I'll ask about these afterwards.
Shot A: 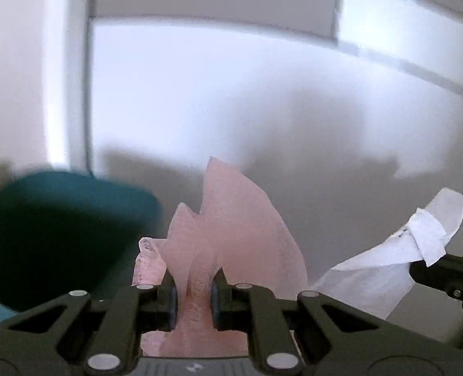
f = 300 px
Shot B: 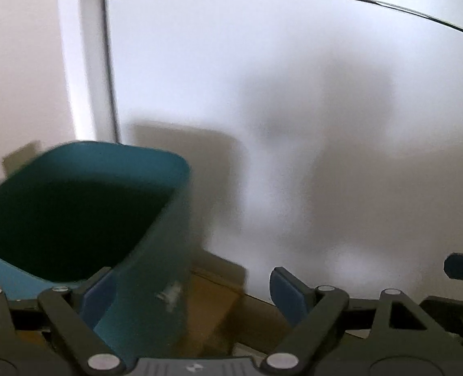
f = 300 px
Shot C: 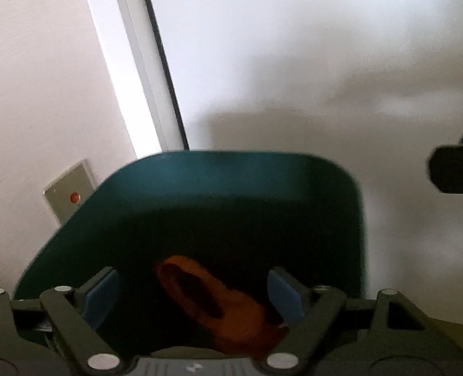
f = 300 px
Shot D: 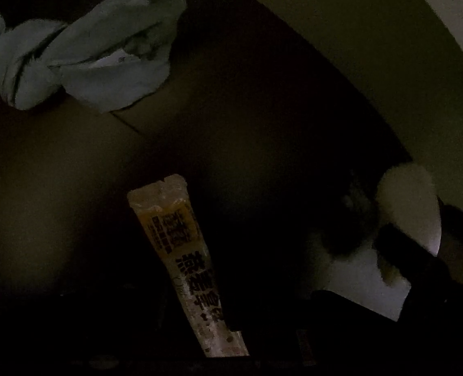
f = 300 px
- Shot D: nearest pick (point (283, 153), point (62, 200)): Point (62, 200)
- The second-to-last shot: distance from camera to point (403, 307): 3.2 inches
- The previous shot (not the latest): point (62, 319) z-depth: 2.8 inches
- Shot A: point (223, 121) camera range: 19.4 inches
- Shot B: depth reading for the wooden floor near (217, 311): 20.0 inches
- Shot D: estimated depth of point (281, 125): 8.2 inches
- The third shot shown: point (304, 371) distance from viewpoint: 2.3 inches
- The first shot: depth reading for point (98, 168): 24.4 inches
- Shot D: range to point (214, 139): 7.8 inches
